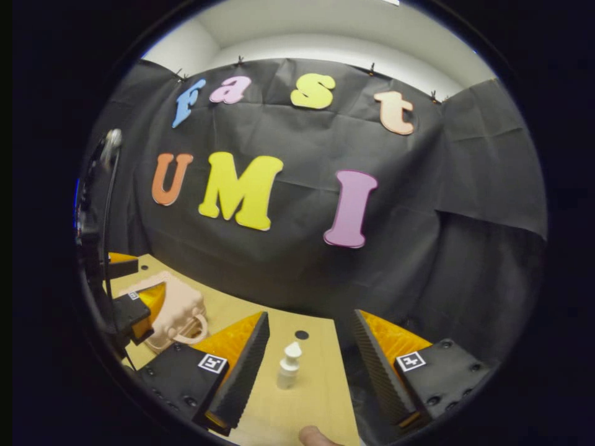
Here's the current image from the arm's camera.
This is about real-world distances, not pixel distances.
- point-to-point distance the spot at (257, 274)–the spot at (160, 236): 58.3 centimeters
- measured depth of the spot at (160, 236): 87.9 centimeters
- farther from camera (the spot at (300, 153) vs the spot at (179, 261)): The spot at (179, 261)
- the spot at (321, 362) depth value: 48.7 centimeters
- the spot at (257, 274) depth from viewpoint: 78.9 centimeters
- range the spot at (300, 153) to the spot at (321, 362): 81.9 centimeters
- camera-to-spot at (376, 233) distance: 73.2 centimeters
